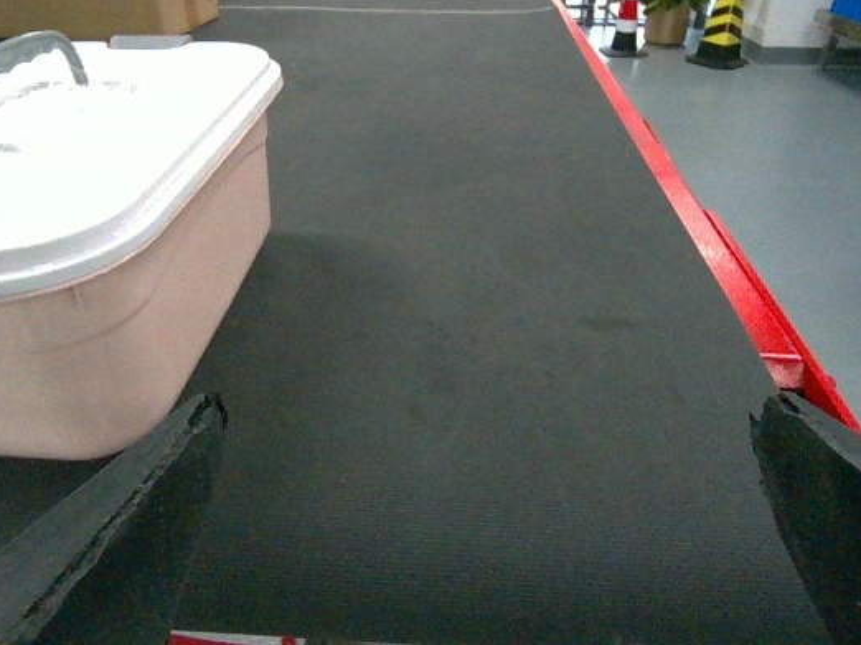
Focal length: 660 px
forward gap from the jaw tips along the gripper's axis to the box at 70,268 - 151 mm.
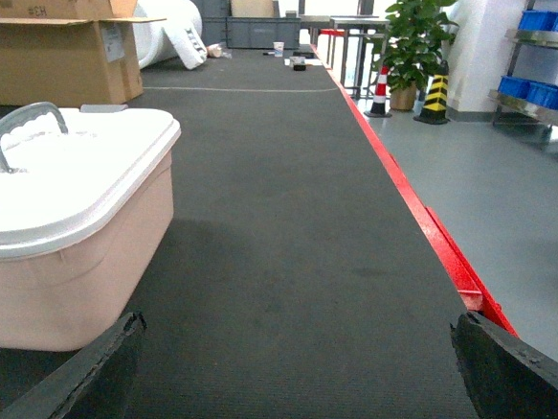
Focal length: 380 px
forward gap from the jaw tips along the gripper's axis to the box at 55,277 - 158 mm.
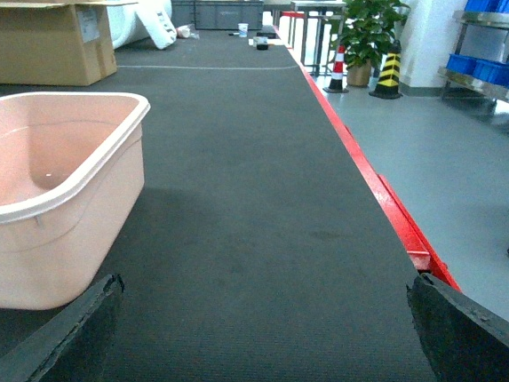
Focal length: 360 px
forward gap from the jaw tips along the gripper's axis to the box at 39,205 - 152 mm.
